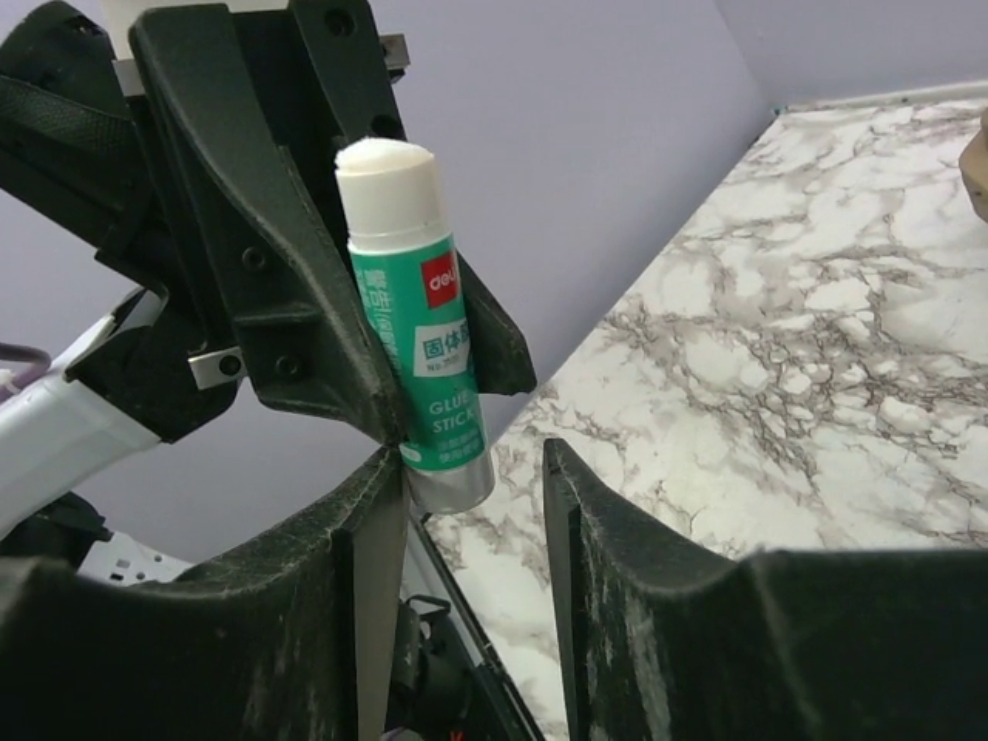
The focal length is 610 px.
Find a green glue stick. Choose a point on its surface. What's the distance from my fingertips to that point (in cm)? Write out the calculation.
Where the fingertips would meet: pixel (475, 454), depth ≈ 14.9 cm
Green glue stick: pixel (403, 250), depth ≈ 10.4 cm
Ahead = object depth − fingertip depth = 10.4 − 14.9 = -4.5 cm
Right of the fingertips ≈ -1.1 cm
Down from the fingertips ≈ -4.1 cm
Distance = √(ahead² + right² + down²) = √((-4.5)² + (-1.1)² + (-4.1)²) = 6.2 cm
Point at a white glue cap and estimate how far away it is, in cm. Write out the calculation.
Location: (386, 176)
Edges: (381, 139), (399, 244)
Size in pixels = √((399 − 381)² + (244 − 139)²) = 107 px
Physical size ≈ 1.8 cm
Distance from the camera = focal length × physical size ÷ size in pixels = 610 × 1.8 ÷ 107 = 10.3 cm
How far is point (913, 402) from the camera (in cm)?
44.3
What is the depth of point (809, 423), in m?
0.49
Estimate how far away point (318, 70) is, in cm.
15.1
